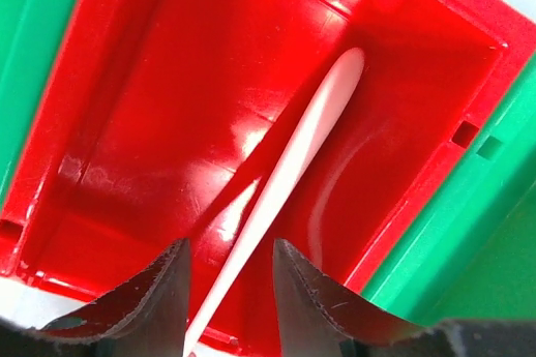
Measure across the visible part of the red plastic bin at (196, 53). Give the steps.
Actual span ≈ 12.8 cm
Edge pixels: (58, 57), (432, 191)
Span in the image = √((432 − 58)² + (191 − 57)²) = 397 px
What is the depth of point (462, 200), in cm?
14.3
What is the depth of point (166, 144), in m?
0.201
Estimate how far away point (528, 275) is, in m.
0.219
